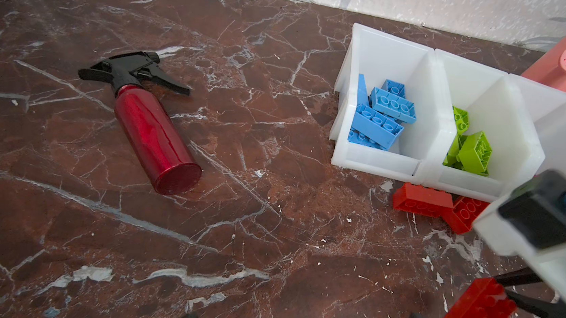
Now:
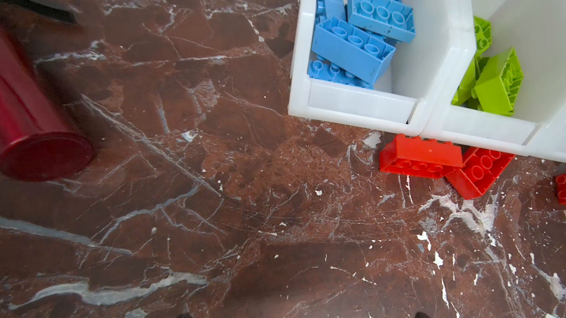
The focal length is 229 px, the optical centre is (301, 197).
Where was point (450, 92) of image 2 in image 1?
[441, 157]
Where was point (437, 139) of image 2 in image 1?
[434, 188]
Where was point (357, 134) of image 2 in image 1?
[375, 181]
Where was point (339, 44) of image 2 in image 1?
[366, 122]
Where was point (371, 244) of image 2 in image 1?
[388, 262]
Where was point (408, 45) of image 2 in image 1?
[411, 125]
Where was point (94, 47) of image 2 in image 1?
[200, 111]
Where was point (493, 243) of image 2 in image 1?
[481, 270]
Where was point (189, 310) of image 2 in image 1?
[255, 297]
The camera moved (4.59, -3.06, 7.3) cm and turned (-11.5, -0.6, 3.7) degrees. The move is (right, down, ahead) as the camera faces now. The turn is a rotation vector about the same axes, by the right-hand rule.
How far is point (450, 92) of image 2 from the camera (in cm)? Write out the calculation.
Same point in image 1: (441, 157)
Lens distortion: small, but non-square pixels can throw off triangulation
Estimated depth ≈ 18.5 cm
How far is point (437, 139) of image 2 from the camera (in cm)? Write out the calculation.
Same point in image 1: (434, 188)
Lens distortion: small
With the camera's turn undone = (434, 188) rotated by (11.5, 0.6, -3.7) degrees = (439, 132)
Disparity in y = 132 - 139 = -7 px, too small to triangulate
Estimated depth ≈ 21.1 cm
